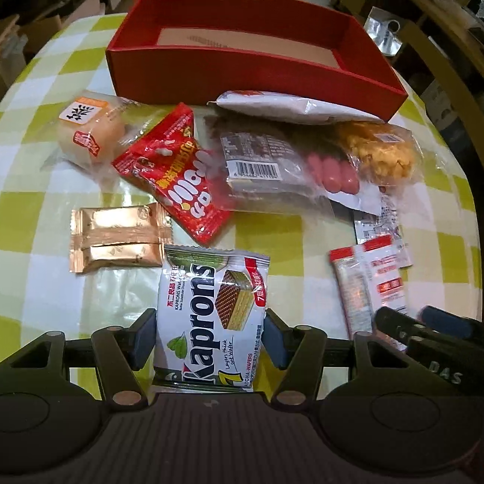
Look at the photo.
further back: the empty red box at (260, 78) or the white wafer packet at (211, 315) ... the empty red box
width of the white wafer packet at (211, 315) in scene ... 55 millimeters
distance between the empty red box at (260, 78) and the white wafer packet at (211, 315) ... 203 millimeters
